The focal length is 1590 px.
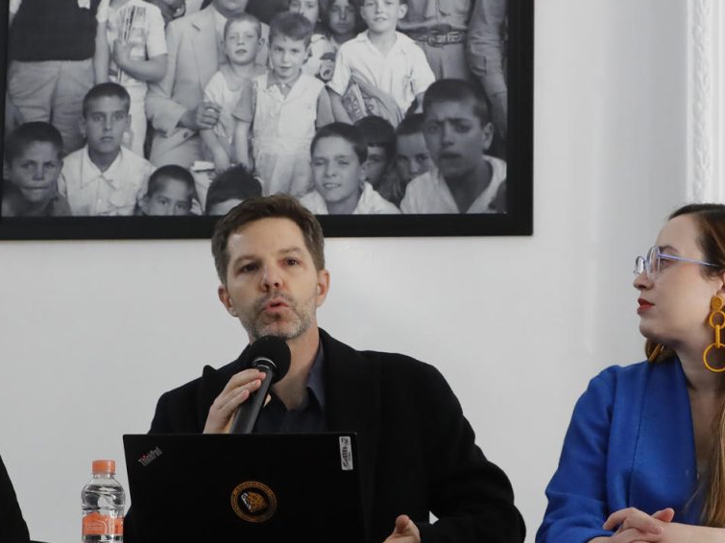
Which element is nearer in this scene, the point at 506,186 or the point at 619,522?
the point at 619,522

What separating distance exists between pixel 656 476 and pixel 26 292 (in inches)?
79.4

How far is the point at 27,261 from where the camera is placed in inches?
164

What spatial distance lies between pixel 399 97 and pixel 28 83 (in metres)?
0.98

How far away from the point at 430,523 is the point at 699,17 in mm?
1579

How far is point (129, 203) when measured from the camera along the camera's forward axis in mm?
4090

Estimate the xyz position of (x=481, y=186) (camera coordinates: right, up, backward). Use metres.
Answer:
(0.29, 0.21, -3.92)

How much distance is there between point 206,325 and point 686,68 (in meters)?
1.36

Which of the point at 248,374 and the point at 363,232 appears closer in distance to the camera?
the point at 248,374

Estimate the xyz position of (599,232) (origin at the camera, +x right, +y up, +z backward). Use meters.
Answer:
(0.58, 0.10, -3.88)

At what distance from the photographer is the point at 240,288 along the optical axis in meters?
3.07

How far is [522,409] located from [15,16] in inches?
65.6

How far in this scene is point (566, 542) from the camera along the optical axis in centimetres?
254

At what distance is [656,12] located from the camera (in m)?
3.91

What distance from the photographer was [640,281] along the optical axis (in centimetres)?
277

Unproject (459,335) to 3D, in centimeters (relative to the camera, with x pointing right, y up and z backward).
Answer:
(24, -16, -394)

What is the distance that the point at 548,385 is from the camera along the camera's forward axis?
3.89 metres

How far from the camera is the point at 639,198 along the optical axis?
12.7ft

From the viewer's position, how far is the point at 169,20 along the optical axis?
4119mm

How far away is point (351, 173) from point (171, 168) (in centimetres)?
46

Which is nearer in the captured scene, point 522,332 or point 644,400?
point 644,400
